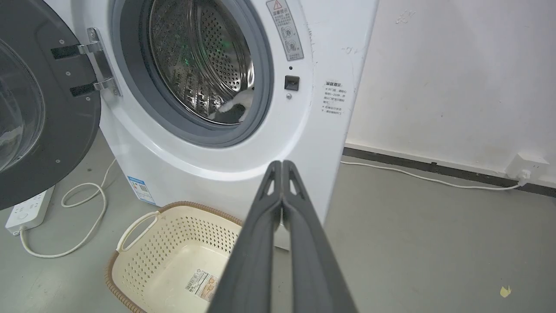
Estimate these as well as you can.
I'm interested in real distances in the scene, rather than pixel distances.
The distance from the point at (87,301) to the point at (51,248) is 24 cm.
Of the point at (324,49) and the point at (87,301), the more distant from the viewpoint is the point at (87,301).
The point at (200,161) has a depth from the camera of 51 cm.
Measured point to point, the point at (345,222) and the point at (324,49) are 57 cm apart.
